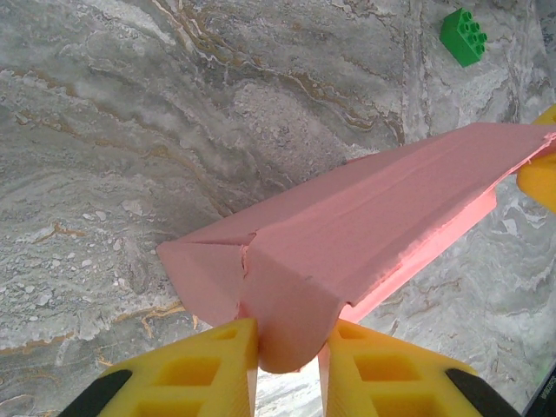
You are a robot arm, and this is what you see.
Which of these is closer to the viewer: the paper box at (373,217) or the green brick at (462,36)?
The closer one is the paper box.
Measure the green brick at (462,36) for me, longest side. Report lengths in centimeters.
It measures roughly 5.6 cm.
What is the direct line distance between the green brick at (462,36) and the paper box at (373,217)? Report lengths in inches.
It comes to 12.9 in.
